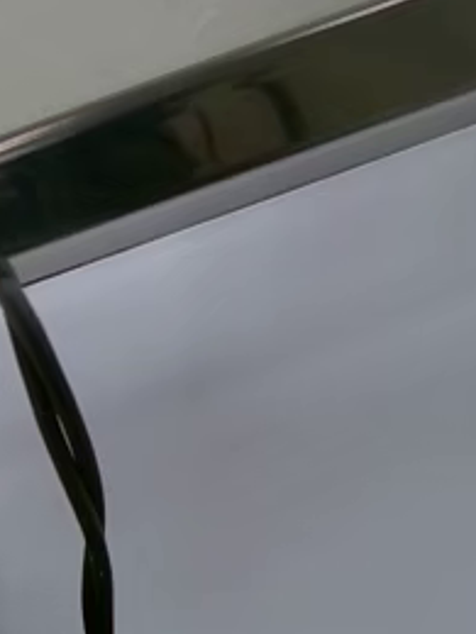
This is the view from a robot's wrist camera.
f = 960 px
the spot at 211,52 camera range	12.5 centimeters
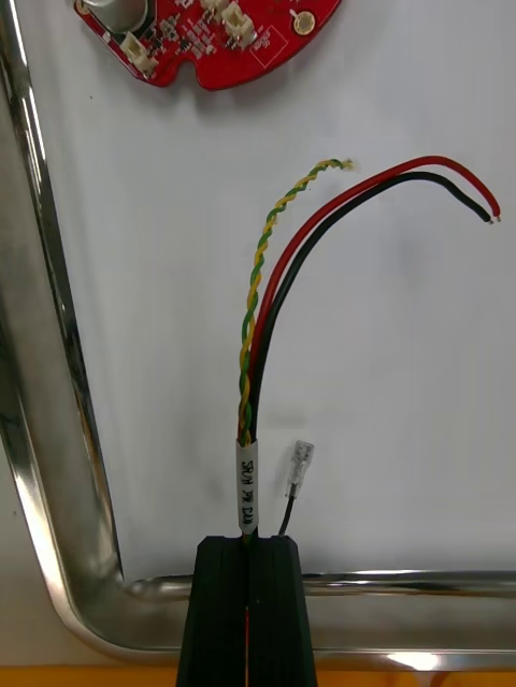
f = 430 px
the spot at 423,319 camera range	15.9 centimeters
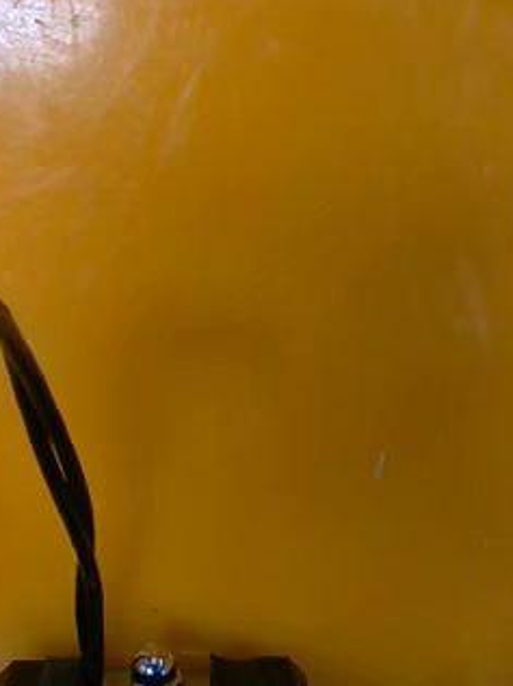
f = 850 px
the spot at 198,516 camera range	10.0 centimeters
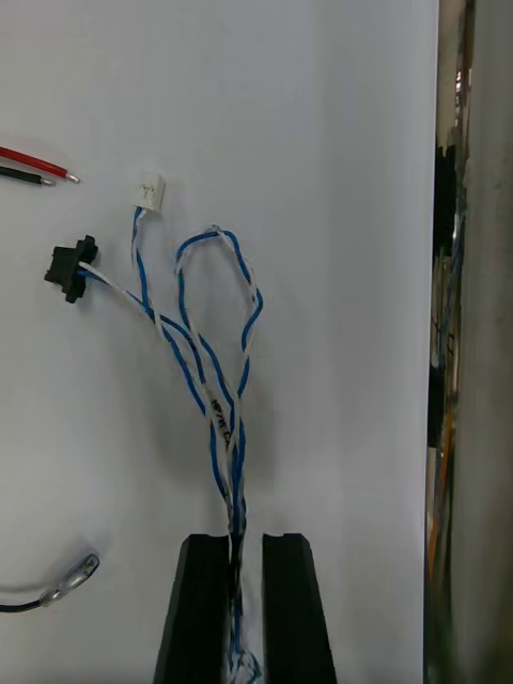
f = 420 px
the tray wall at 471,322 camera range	9.7 centimeters
